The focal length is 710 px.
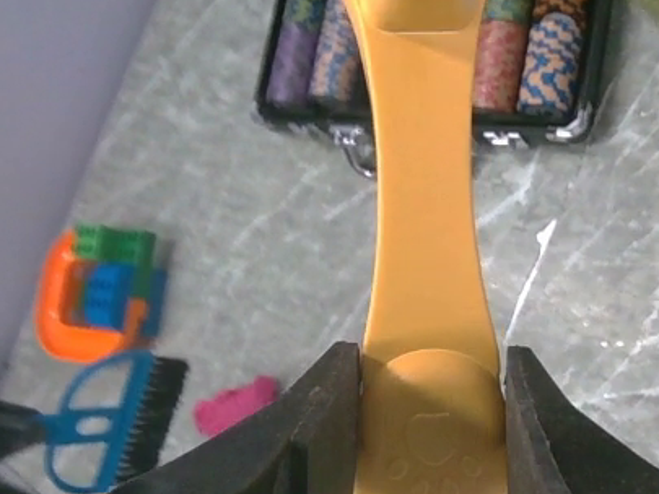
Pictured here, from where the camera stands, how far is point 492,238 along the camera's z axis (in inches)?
20.87

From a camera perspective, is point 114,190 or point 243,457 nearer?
point 243,457

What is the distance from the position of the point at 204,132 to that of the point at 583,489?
0.682m

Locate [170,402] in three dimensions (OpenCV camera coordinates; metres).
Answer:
(-0.107, 0.108, 0.514)

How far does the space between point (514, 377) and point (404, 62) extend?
5.9 cm

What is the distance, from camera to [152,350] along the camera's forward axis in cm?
70.9

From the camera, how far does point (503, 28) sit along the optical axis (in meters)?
0.511

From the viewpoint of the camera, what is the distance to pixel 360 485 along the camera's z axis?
141 mm

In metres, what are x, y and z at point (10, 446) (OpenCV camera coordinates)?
(-0.183, 0.117, 0.450)

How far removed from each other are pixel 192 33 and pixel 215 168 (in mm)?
155

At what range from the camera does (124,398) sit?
495 mm

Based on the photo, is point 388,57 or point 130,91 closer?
point 388,57

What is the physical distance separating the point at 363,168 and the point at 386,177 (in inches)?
18.55

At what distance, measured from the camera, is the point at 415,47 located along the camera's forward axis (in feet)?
0.412

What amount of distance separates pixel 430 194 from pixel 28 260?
0.783 meters

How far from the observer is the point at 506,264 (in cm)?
51.9

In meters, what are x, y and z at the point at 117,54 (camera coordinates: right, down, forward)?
(-0.224, -0.209, 0.828)

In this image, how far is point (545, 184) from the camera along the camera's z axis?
513mm

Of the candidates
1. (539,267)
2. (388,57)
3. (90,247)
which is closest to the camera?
(388,57)

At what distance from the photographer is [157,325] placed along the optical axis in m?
0.708

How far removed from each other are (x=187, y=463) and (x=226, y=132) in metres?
0.638

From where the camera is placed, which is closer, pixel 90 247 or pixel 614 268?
pixel 614 268

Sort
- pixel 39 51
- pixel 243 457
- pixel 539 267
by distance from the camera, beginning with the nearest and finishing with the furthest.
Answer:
pixel 243 457, pixel 539 267, pixel 39 51
